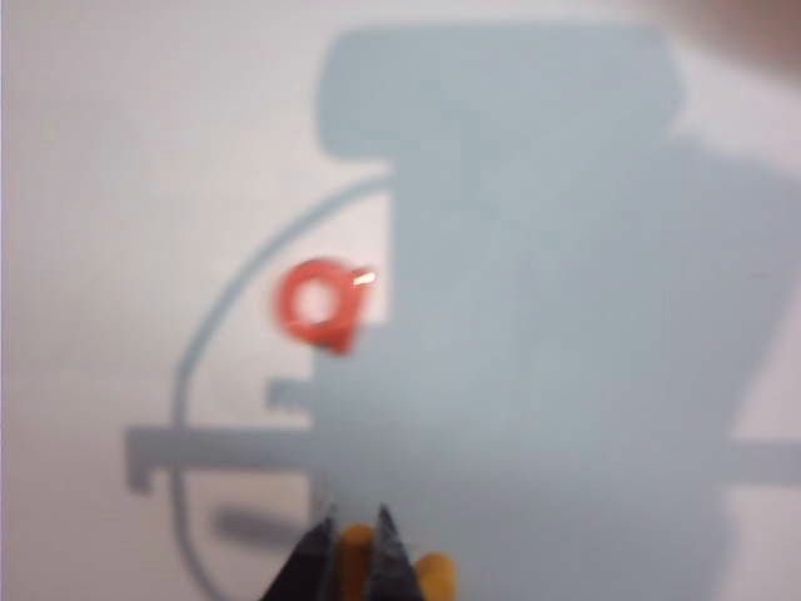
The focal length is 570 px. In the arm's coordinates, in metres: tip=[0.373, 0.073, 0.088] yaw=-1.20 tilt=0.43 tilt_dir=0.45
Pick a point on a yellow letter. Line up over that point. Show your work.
Yellow letter: pixel (357, 551)
Where the gripper would land: (383, 416)
Error right in the picture ~ 0.001 m
Error up in the picture ~ -0.007 m
Picture right, in the arm's axes = (cos(yaw), sin(yaw)) = (cos(-1.20), sin(-1.20)) = (0.362, -0.932)
Picture up, in the arm's axes = (-sin(yaw), cos(yaw)) = (0.932, 0.362)
Move = error right * picture right + error up * picture up = 0.001 * (0.362, -0.932) + (-0.007) * (0.932, 0.362) = (-0.006, -0.003) m
Goal = tip + move = (0.373, 0.073) + (-0.006, -0.003) = (0.367, 0.070) m
Distance to move = sqrt((-0.006)**2 + (-0.003)**2) = 0.007 m
Lined up already (within 0.02 m)? 0.007 < 0.02, so yes
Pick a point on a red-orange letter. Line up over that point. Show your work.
Red-orange letter: pixel (323, 304)
Where the gripper would land: (383, 416)
Error right in the picture ~ -0.015 m
Error up in the picture ~ 0.030 m
Picture right, in the arm's axes = (cos(yaw), sin(yaw)) = (cos(-1.20), sin(-1.20)) = (0.362, -0.932)
Picture up, in the arm's axes = (-sin(yaw), cos(yaw)) = (0.932, 0.362)
Move = error right * picture right + error up * picture up = -0.015 * (0.362, -0.932) + 0.030 * (0.932, 0.362) = (0.023, 0.025) m
Goal = tip + move = (0.373, 0.073) + (0.023, 0.025) = (0.396, 0.098) m
Distance to move = sqrt(0.023**2 + 0.025**2) = 0.034 m
Lined up already (within 0.02 m)? 0.034 >= 0.02, so no
